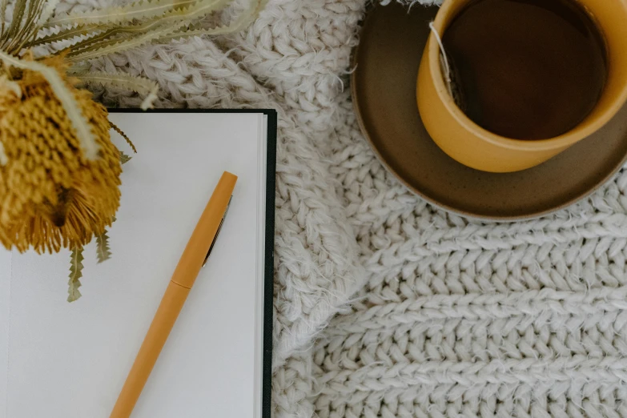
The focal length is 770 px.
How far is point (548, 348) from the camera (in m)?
0.429
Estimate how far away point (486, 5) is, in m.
0.383
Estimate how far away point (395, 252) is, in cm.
43.4
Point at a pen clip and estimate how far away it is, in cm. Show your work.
Location: (217, 232)
Endpoints: (201, 267), (232, 196)
Apparent span = √((232 − 201)² + (267 − 196)²) = 77 px
True span ≈ 3.8 cm
Depth = focal length × true span ÷ apparent span = 770 × 3.8 ÷ 77 = 38.0 cm
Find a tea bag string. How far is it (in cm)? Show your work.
Location: (443, 58)
Endpoints: (432, 22), (452, 96)
Apparent span = √((452 − 432)² + (96 − 22)²) = 77 px
True span ≈ 3.6 cm
Depth = focal length × true span ÷ apparent span = 770 × 3.6 ÷ 77 = 36.0 cm
